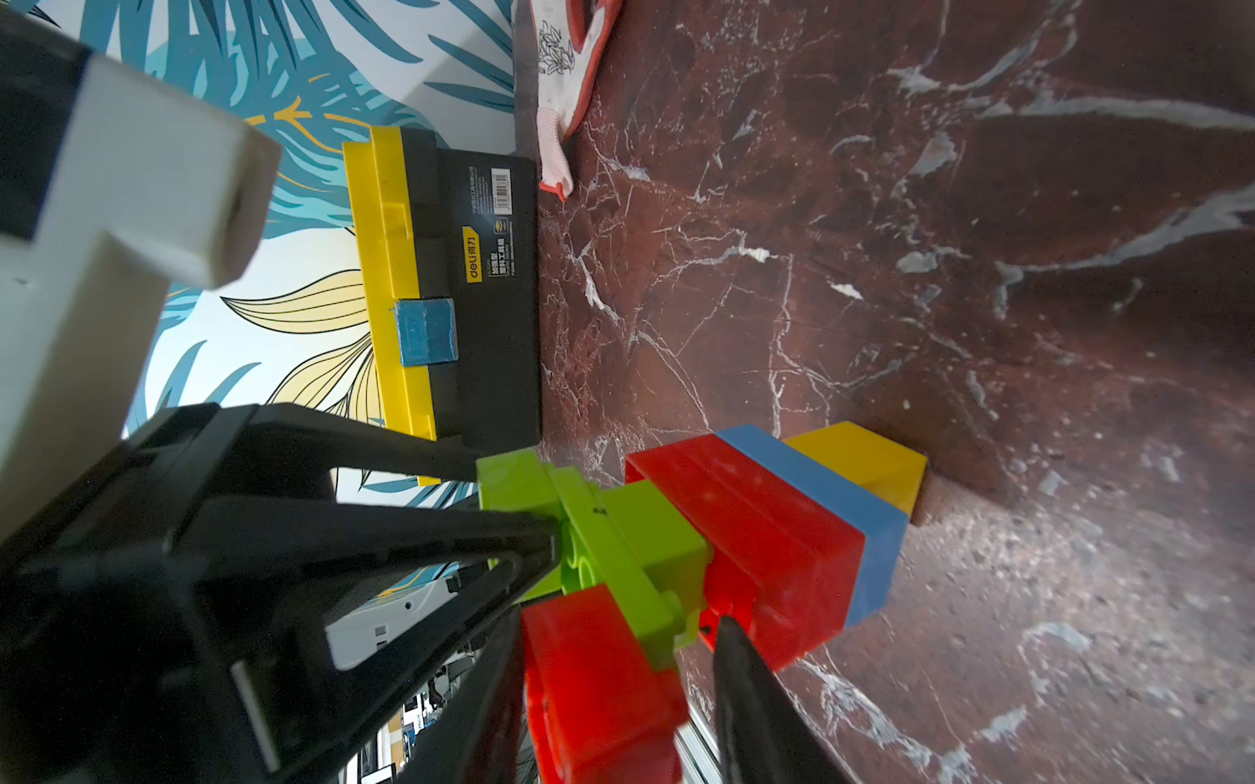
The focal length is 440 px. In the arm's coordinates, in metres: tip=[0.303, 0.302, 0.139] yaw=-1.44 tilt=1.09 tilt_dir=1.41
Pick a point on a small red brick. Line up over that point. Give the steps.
Small red brick: pixel (598, 679)
Spot straight below the gripper: (725, 592)
Offset right in the picture ≈ 0.013 m (measured in the arm's xy plane; from this camera angle, the point appears left of the landing spot)
Offset up in the picture ≈ 0.004 m
Picture right, in the arm's axes = (cos(yaw), sin(yaw)) = (cos(-1.44), sin(-1.44)) = (0.130, -0.991)
Picture up, in the arm's axes = (-sin(yaw), cos(yaw)) = (0.991, 0.130)
Move = offset right × picture right + offset up × picture up = 0.013 × (0.130, -0.991) + 0.004 × (0.991, 0.130) = (0.006, -0.012) m
Target = tip + move = (0.303, 0.302) + (0.006, -0.012) = (0.309, 0.290) m
Length of the move = √(0.006² + (-0.012)²) = 0.013 m
Lined up already (within 0.02 m)? 0.013 < 0.02, so yes
